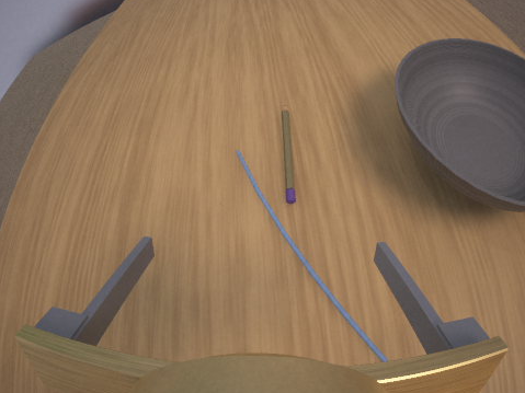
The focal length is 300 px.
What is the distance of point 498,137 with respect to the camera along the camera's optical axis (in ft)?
0.748

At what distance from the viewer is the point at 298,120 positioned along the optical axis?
0.976ft

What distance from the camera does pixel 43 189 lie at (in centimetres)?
34.6

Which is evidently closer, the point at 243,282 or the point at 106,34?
the point at 243,282

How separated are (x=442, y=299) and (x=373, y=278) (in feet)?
0.187

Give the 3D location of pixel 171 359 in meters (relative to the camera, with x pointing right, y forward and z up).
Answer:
(-0.072, 0.205, -0.131)

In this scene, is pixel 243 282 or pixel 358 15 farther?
pixel 358 15

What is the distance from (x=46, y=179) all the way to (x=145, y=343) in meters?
0.297

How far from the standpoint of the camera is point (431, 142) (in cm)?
24.0

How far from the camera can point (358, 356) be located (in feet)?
0.591

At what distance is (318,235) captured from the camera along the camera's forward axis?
0.232m

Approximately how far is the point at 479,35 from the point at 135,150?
513 mm

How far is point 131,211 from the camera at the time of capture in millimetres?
287

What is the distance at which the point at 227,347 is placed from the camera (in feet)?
0.666

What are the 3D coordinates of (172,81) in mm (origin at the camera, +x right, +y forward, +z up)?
(-129, 391, 164)

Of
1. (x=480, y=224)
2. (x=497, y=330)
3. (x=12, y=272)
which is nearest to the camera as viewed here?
(x=497, y=330)

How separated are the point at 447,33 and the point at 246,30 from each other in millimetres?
313

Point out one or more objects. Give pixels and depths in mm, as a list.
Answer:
- pencil (289, 157): 267 mm
- bowl (492, 125): 236 mm
